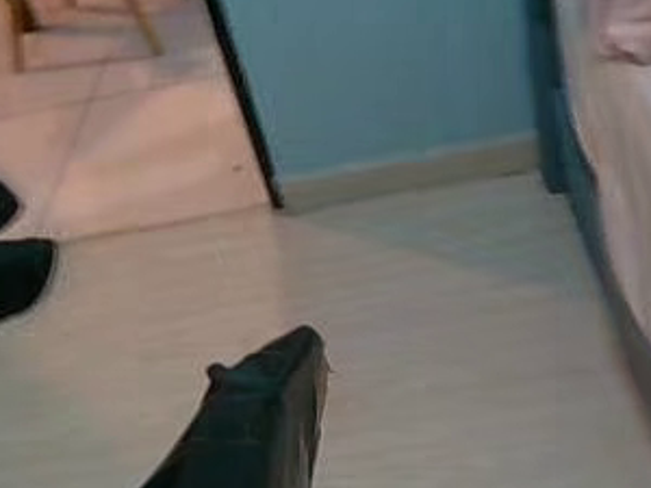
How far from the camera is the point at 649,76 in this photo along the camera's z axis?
770 mm

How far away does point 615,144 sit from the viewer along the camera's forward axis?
0.814 metres

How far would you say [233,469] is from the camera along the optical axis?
76mm

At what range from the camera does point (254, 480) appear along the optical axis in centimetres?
7.5

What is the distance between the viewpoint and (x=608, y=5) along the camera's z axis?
81.3 centimetres

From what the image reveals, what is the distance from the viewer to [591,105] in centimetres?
87.8

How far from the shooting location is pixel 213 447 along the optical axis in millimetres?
78

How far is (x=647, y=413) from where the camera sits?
100.2 cm

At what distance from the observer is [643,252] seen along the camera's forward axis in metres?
0.756
